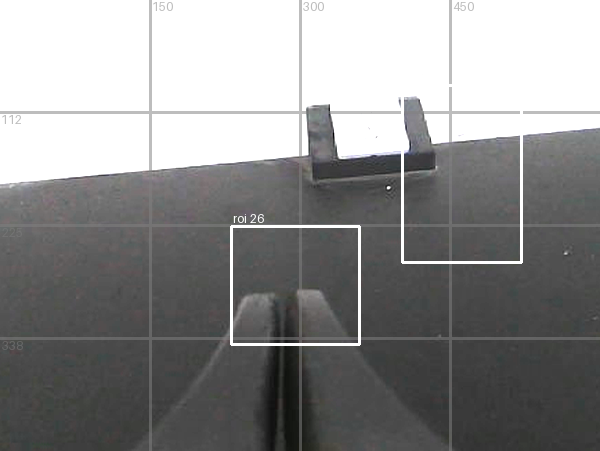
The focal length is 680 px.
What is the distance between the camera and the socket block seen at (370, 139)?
~80.6 centimetres
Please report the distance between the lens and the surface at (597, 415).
~44.6 centimetres
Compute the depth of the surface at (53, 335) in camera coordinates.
~56.3 centimetres
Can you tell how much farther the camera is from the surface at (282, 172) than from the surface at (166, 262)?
~18.2 centimetres
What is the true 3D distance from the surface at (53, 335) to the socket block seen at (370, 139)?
~42.0 centimetres
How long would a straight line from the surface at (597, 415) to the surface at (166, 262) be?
~38.8 centimetres
